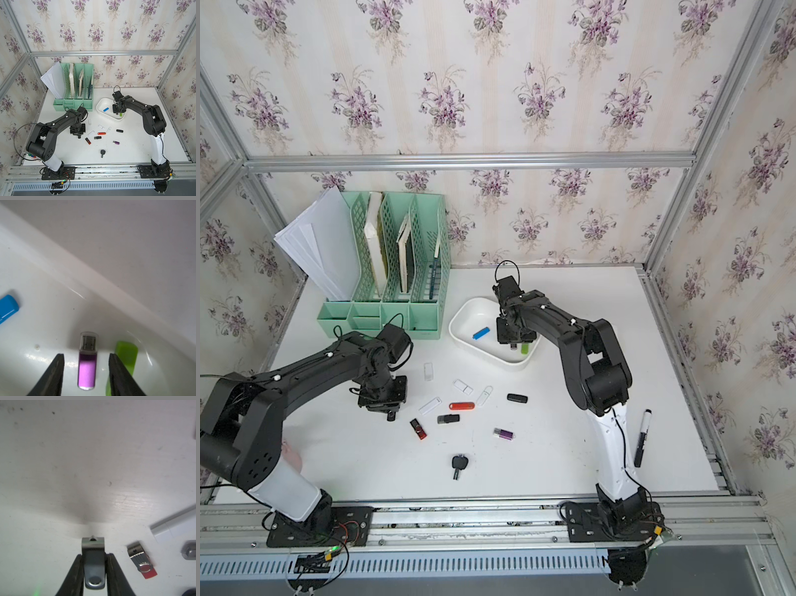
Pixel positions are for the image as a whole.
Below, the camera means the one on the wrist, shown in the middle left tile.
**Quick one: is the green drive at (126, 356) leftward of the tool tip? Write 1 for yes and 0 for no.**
0

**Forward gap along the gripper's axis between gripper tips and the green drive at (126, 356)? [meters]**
Roughly 0.005 m

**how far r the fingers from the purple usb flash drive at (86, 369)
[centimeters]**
Roughly 1.4 cm

